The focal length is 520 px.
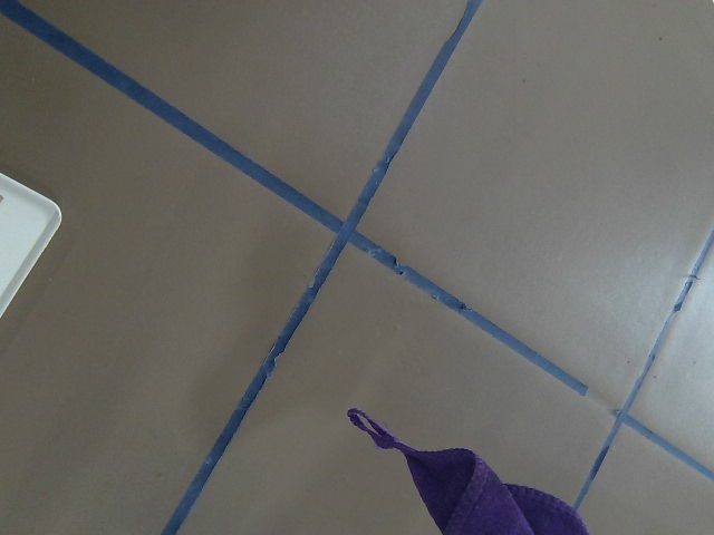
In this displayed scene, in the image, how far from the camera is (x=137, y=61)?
299 millimetres

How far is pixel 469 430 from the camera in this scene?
465mm

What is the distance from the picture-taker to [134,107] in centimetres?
30.2

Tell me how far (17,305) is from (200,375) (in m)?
0.114

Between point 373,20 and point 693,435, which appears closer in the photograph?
point 373,20

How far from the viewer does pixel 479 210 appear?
429 millimetres

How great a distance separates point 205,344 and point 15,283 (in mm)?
114

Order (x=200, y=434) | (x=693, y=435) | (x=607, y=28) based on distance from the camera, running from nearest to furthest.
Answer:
(x=200, y=434)
(x=607, y=28)
(x=693, y=435)

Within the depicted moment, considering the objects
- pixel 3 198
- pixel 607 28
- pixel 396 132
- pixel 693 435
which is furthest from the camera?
pixel 693 435

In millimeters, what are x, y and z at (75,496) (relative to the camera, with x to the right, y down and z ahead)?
(-177, 142, 324)

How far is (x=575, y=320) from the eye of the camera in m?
0.503

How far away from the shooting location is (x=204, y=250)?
334 millimetres

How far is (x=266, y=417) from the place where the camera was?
37.3cm

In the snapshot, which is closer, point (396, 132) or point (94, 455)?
point (94, 455)

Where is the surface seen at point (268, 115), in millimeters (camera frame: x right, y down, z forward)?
(-58, -101, 338)

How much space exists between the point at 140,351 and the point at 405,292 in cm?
19.6

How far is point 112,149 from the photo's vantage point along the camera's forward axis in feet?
0.986

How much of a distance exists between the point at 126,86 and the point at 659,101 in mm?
482

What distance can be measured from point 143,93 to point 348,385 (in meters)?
0.246

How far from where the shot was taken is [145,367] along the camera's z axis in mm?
330

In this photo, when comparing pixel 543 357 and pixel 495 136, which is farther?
pixel 543 357

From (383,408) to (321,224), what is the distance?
159 mm

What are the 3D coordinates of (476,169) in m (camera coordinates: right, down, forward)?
(0.097, -0.082, 0.421)
